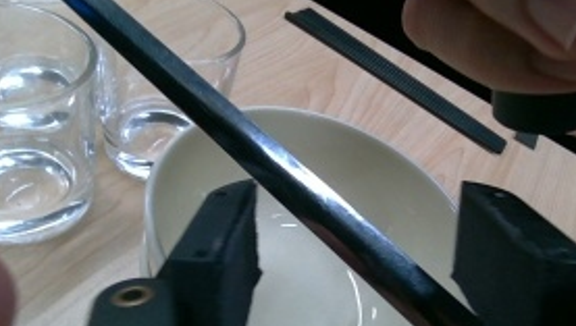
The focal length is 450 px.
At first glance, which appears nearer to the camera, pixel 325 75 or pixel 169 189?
pixel 169 189

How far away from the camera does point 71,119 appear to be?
183 millimetres

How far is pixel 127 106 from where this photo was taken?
228 millimetres

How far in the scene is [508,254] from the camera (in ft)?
0.231

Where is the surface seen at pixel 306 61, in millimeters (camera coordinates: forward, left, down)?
(404, -17, -90)

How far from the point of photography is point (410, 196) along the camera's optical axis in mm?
194

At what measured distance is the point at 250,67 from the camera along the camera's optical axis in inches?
14.68

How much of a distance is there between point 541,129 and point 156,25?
218mm

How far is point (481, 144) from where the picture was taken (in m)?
0.373

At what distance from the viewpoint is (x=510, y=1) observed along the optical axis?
0.266 ft

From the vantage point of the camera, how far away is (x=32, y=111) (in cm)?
16.6

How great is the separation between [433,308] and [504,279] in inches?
0.64

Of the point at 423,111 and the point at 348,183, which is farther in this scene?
the point at 423,111

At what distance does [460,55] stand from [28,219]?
0.194m

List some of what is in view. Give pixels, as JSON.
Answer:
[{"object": "spoon", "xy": [294, 181]}]

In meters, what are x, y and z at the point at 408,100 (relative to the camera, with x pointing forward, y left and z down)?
(0.399, -0.108, -0.055)

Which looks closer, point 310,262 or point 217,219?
point 217,219
